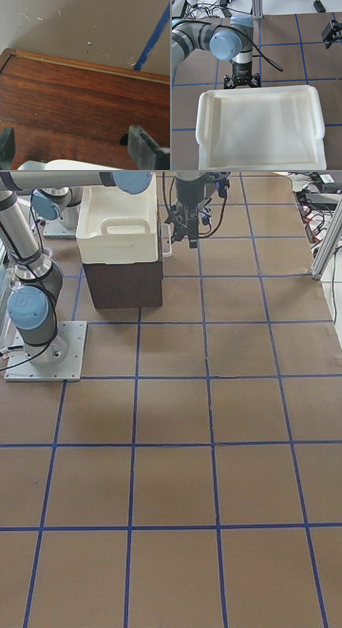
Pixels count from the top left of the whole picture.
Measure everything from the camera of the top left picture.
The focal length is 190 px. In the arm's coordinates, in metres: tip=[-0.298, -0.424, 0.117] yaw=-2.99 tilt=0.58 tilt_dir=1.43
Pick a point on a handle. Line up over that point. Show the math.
Handle: pixel (86, 169)
Where the gripper would land: (84, 46)
Offset right in the image ~ 0.017 m
Offset up in the image ~ -0.026 m
Image right, in the arm's axes = (cos(yaw), sin(yaw)) = (cos(-2.99), sin(-2.99)) = (-0.989, -0.151)
Image up, in the arm's axes = (-sin(yaw), cos(yaw)) = (0.151, -0.989)
Move = offset right * image right + offset up * image up = 0.017 * (-0.989, -0.151) + (-0.026) * (0.151, -0.989) = (-0.021, 0.023) m
New position = tip + move = (-0.298, -0.424) + (-0.021, 0.023) = (-0.319, -0.401) m
Distance to move = sqrt((-0.021)**2 + 0.023**2) = 0.031 m
Already lined up (within 0.02 m)? 0.031 >= 0.02, so no
